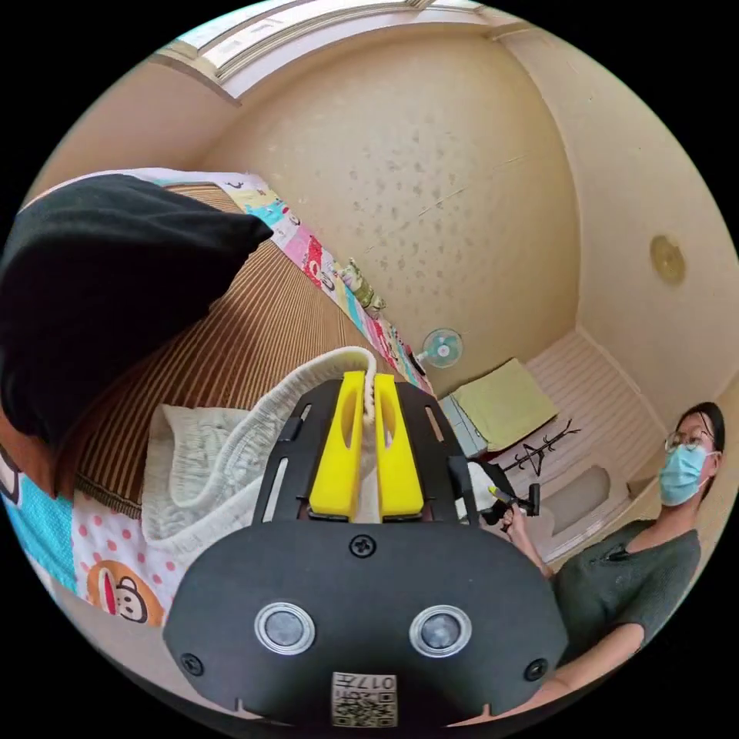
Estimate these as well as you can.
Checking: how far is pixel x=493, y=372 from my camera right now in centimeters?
287 centimetres
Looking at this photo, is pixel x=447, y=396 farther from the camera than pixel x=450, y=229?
yep
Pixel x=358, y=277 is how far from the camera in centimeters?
151 centimetres
